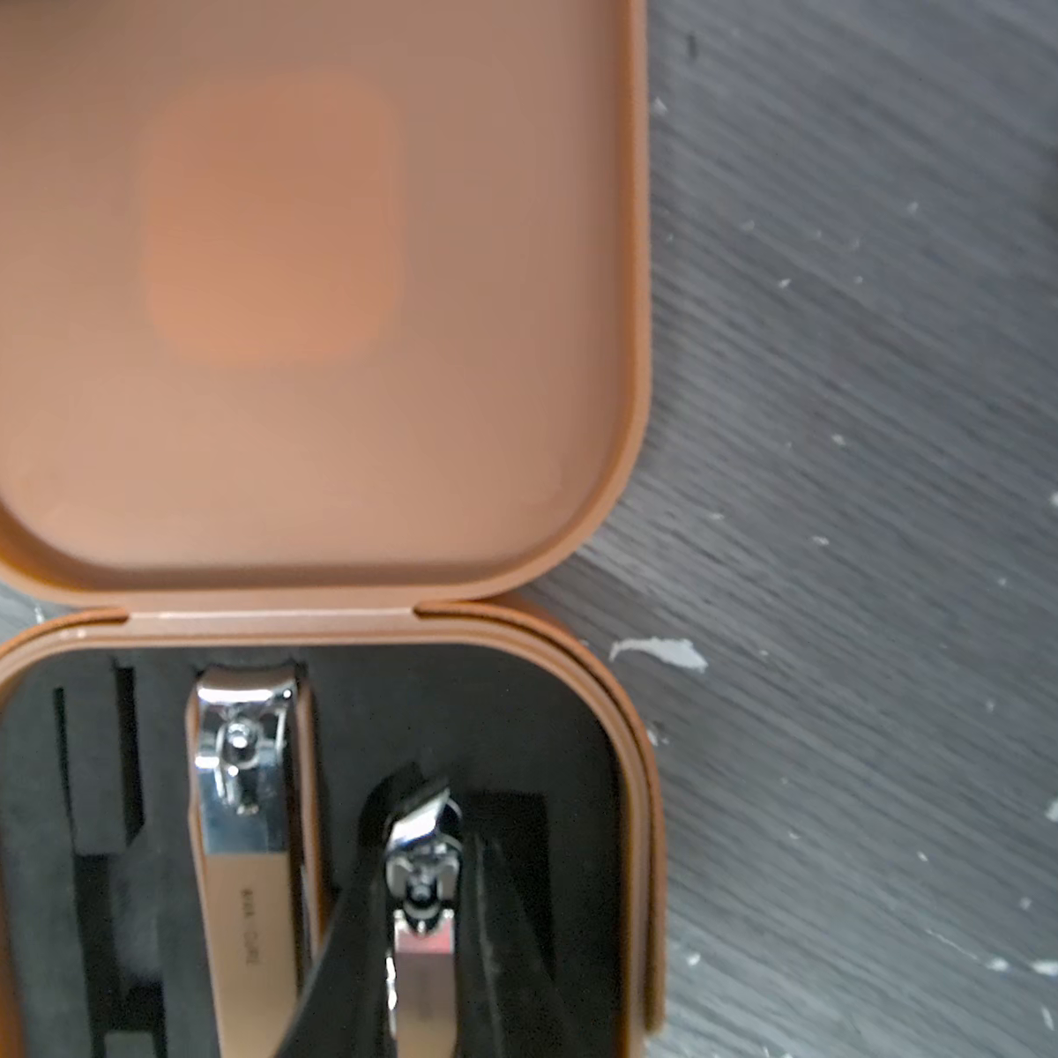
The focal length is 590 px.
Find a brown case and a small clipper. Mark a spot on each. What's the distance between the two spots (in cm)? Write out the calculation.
Brown case: pixel (272, 233), depth ≈ 9.1 cm
Small clipper: pixel (249, 707), depth ≈ 8.3 cm
Difference in the image plane ≈ 6.6 cm
Depth difference = 9.1 - 8.3 = 0.8 cm
Distance = √(difference in the image plane² + depth difference²) = √(6.6² + 0.8²) = 6.6 cm
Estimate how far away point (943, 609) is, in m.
0.10
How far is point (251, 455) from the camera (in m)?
0.09
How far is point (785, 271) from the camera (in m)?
0.09
